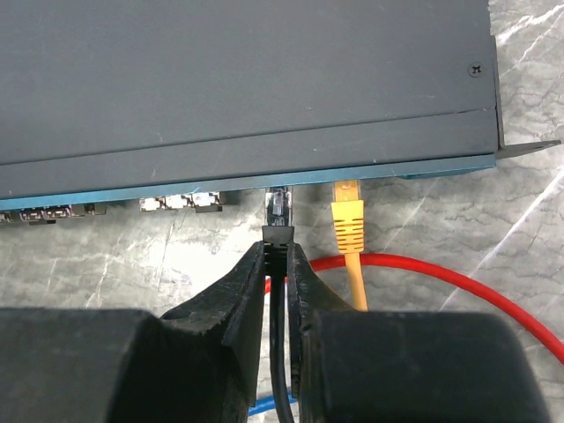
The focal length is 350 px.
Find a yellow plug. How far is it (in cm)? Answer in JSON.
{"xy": [347, 207], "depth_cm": 14.3}
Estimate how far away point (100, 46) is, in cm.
14.8
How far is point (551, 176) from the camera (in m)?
0.158
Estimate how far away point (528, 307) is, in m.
0.161
